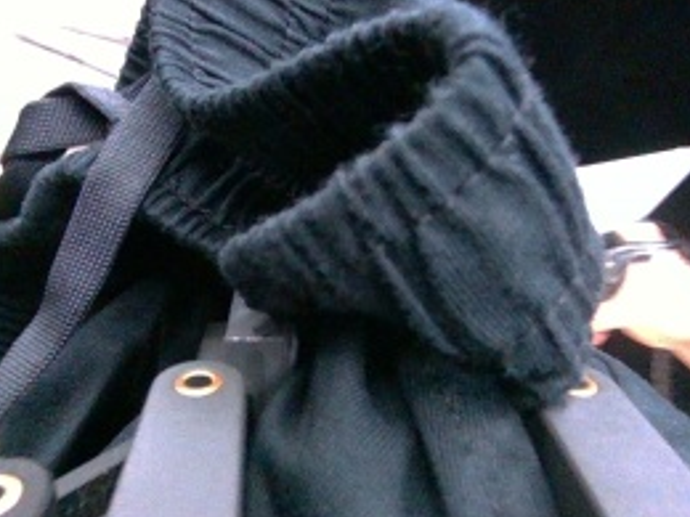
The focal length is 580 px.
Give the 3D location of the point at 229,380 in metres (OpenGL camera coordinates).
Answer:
(-0.015, -0.016, -0.075)

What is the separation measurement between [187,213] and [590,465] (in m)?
0.068

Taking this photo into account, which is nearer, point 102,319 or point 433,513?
point 433,513

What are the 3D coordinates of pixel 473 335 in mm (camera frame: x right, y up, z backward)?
(15, -9, -72)

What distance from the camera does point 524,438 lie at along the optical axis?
7.0 cm

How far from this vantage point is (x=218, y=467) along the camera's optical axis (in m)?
0.060

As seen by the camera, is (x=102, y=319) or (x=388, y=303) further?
(x=102, y=319)

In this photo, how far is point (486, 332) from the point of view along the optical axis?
0.235 feet

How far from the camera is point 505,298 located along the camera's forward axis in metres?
0.072

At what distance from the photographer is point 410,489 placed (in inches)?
2.60

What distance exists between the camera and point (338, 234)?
0.234ft

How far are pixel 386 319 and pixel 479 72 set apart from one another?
0.106 feet

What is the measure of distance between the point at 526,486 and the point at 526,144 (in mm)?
39

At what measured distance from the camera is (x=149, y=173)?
9.3cm

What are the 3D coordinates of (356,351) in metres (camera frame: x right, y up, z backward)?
(0.001, -0.012, -0.077)

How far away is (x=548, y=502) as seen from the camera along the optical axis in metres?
0.065

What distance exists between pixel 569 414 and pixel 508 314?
1.4 centimetres

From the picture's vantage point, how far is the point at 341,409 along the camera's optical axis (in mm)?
70
